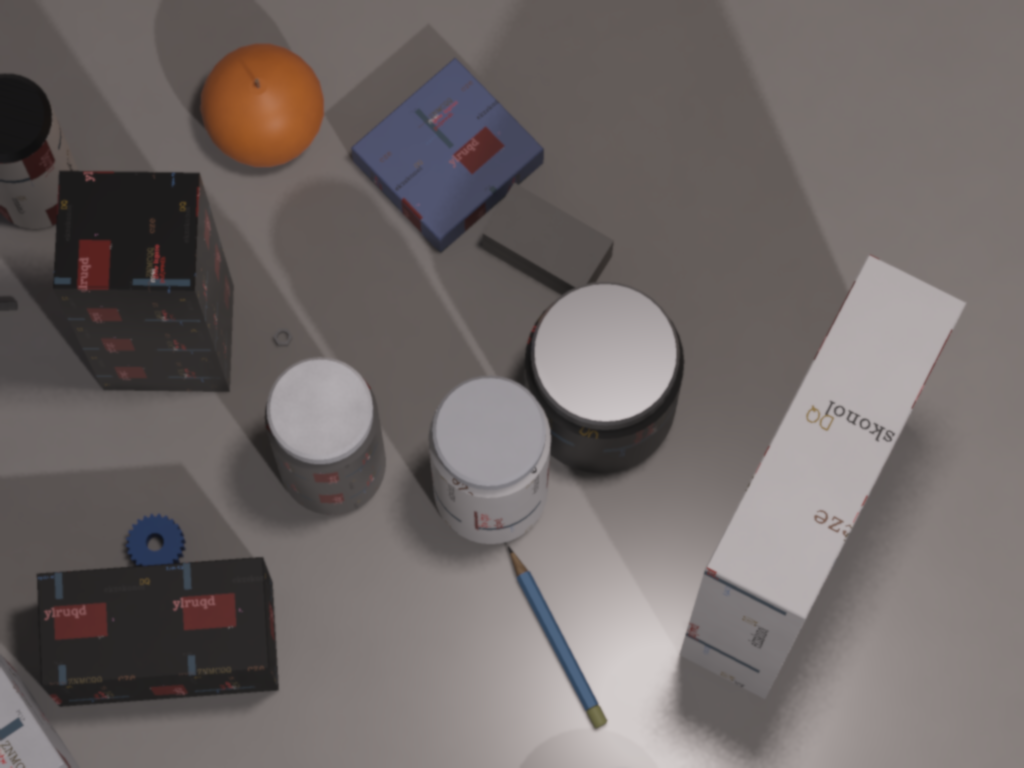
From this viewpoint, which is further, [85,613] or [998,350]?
[998,350]

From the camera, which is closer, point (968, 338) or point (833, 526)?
point (833, 526)

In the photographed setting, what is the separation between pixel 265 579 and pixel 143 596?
68 millimetres

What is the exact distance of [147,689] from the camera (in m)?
1.829

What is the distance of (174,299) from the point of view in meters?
1.717

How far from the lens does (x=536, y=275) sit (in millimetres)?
1918

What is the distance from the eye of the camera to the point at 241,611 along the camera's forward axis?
180.1cm

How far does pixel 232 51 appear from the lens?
1.913 metres

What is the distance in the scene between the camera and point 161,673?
70.57 inches

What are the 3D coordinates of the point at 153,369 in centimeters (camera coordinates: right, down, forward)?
(-20.5, -0.8, 186.1)

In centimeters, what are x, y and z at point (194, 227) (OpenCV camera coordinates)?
(-16.7, -8.2, 170.7)

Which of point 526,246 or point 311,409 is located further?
point 526,246

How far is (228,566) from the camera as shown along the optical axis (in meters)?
1.807

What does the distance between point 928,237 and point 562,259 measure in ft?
0.728

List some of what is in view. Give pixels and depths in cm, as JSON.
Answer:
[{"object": "box", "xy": [144, 279], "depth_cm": 170.1}, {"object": "gear", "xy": [150, 532], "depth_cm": 187.8}]

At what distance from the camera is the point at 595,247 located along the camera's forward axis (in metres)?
1.899

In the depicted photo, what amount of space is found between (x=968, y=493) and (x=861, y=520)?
0.065m

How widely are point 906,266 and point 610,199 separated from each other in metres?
0.180
